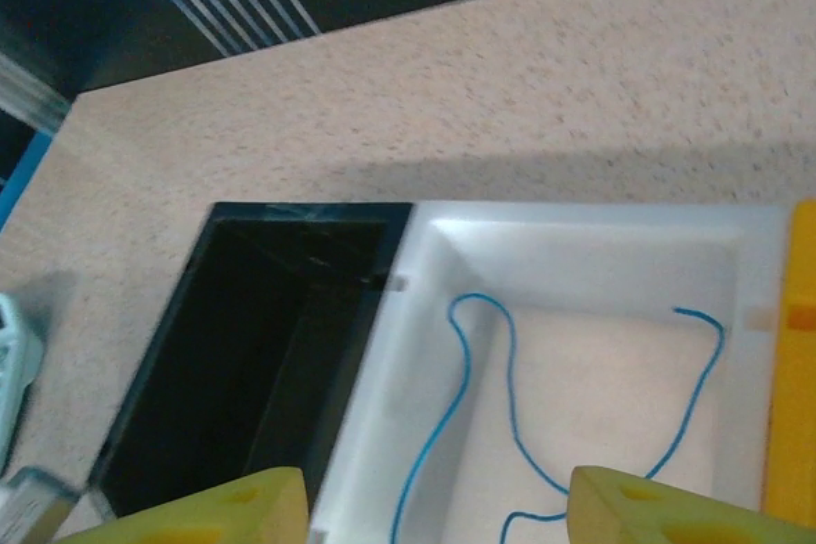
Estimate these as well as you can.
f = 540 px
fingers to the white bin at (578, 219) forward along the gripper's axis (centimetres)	9.9
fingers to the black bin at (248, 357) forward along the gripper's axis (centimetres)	16.9
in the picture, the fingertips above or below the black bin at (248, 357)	below
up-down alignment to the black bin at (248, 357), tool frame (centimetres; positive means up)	-8.2
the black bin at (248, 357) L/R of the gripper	left
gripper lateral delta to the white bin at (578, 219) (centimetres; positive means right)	+4.7
